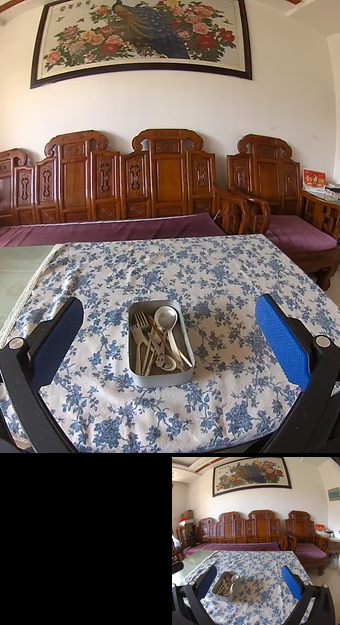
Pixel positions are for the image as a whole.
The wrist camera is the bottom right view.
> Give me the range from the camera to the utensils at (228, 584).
43.7 centimeters
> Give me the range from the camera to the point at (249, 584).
44.8 centimeters
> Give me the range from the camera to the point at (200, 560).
73.1 centimeters
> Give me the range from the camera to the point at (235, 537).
162.1 centimeters
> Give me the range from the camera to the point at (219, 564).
67.2 centimeters
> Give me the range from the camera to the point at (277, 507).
147.1 centimeters
